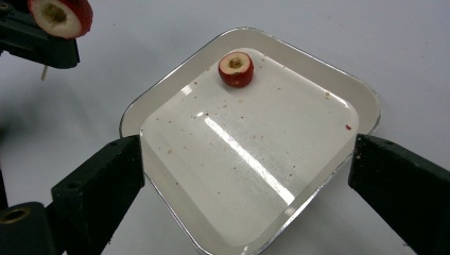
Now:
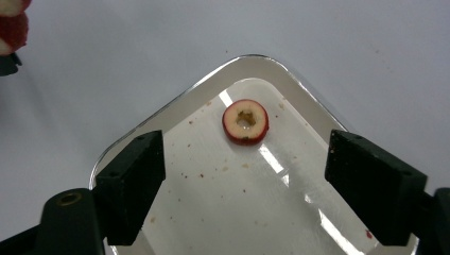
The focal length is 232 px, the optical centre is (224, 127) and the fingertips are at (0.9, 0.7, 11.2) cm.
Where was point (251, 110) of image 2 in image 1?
[238, 57]
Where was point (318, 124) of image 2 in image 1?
[293, 64]
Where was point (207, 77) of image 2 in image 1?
[205, 46]
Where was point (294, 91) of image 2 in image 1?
[272, 47]
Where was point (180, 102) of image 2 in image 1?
[187, 66]
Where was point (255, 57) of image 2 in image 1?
[239, 29]
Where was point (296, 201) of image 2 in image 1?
[285, 117]
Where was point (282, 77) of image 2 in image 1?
[261, 38]
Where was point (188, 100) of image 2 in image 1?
[192, 65]
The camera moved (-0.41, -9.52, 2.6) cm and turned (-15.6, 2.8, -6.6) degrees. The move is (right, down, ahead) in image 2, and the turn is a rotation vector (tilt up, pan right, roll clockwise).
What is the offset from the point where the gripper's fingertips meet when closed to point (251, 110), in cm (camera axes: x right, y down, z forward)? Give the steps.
In image 1: (238, 57)
Lens distortion: small
Corrected for the turn = (238, 57) rotated by (15.6, -2.8, 6.6) degrees = (241, -18)
Disparity in y = -18 - 110 = -128 px
Pixels from centre = -18 - 127 = -145 px
Depth = (focal length * move down - pixels from centre * move ahead) / disparity = (232 * (-9.52) - (-145) * 2.6) / (-128) = (-2208.64 - (-377)) / (-128) = -1831.64 / (-128) = 14.3 cm
Right of the camera = (x - centre x) * depth / focal length = (251 - 224) * 14.3 / 232 = 1.7 cm
Down from the camera = (y - centre y) * depth / focal length = (110 - 127) * 14.3 / 232 = -1.0 cm
Offset = (right, down, depth) - fingertips = (1.7, -1.0, 14.3) - (0.9, 0.7, 11.2) = (0.8, -1.7, 3.1) cm
Between the fingers? no
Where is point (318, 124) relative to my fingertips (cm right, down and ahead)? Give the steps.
In image 1: (293, 64)
Lens distortion: small
Corrected for the turn = (293, 64) rotated by (15.6, -2.8, 6.6) degrees = (299, 0)
Disparity in y = 0 - 124 = -124 px
Pixels from centre = 0 - 127 = -127 px
Depth = (focal length * move down - pixels from centre * move ahead) / disparity = (232 * (-9.52) - (-127) * 2.6) / (-124) = (-2208.64 - (-330.2)) / (-124) = -1878.44 / (-124) = 15.1 cm
Right of the camera = (x - centre x) * depth / focal length = (318 - 224) * 15.1 / 232 = 6.1 cm
Down from the camera = (y - centre y) * depth / focal length = (124 - 127) * 15.1 / 232 = -0.2 cm
Offset = (right, down, depth) - fingertips = (6.1, -0.2, 15.1) - (0.9, 0.7, 11.2) = (5.2, -0.9, 3.9) cm
Between the fingers? no
